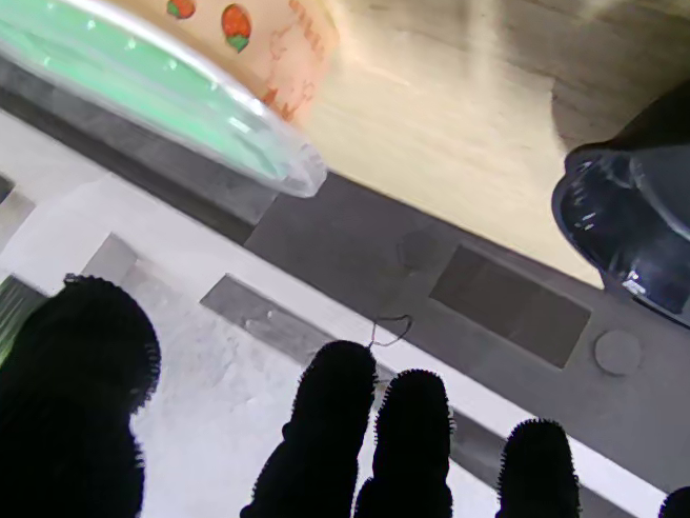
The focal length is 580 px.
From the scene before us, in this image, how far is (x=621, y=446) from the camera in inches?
17.80

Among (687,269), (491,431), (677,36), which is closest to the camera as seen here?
(677,36)

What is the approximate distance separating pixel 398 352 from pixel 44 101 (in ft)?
1.44

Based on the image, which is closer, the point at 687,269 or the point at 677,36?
the point at 677,36

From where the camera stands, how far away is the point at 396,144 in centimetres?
31.8

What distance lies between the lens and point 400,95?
0.25 m

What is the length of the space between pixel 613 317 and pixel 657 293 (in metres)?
0.23

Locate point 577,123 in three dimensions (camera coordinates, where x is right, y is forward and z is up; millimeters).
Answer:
(81, 205, 46)

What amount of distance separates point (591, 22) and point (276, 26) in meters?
0.10

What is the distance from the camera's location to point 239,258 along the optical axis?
0.54 meters

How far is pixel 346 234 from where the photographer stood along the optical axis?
51.7 centimetres

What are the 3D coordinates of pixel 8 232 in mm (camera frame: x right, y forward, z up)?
(-333, 567, 26)

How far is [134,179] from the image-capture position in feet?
1.85

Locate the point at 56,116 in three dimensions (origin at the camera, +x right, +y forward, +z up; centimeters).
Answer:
(-29.2, 58.9, 14.3)

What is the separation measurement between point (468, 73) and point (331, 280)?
12.61 inches

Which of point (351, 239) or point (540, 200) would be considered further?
point (351, 239)

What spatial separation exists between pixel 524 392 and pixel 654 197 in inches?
11.19

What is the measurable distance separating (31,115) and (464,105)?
1.702ft

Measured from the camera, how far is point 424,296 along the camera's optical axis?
0.49 meters

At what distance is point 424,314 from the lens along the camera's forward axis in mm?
492

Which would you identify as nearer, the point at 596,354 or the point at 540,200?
the point at 540,200

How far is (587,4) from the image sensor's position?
0.15m

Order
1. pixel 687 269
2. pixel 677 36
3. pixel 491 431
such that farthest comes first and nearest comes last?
1. pixel 491 431
2. pixel 687 269
3. pixel 677 36
